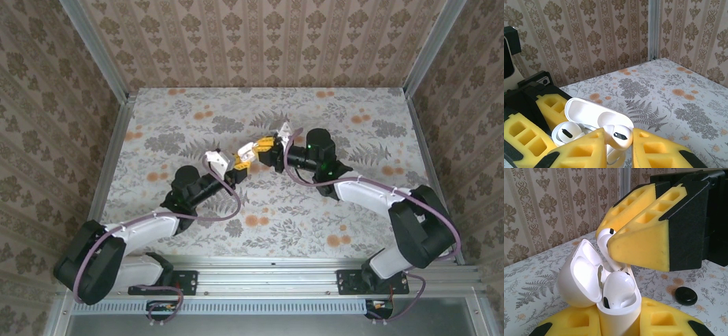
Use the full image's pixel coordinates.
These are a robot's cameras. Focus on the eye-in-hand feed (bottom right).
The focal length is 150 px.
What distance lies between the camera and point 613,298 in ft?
0.225

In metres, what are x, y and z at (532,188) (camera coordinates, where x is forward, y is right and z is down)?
(0.486, -0.267, -0.204)

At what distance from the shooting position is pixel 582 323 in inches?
2.78

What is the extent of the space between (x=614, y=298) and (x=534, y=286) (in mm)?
410

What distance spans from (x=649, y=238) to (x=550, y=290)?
37.4 cm

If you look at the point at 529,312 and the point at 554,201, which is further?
the point at 554,201

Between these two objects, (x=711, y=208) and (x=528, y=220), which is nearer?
(x=711, y=208)

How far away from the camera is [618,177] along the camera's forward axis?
30.58 inches

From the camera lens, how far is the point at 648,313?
0.224 ft

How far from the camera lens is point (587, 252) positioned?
97 mm

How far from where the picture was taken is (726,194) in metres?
0.100

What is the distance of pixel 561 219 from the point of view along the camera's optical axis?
0.601 m

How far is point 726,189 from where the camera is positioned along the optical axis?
0.100m

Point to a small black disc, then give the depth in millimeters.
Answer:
(686, 296), 345 millimeters

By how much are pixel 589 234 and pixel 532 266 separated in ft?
0.939

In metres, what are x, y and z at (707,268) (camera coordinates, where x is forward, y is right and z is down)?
(0.467, 0.280, 0.049)

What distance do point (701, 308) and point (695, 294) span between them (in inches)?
1.24

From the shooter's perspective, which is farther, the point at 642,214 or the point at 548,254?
the point at 548,254
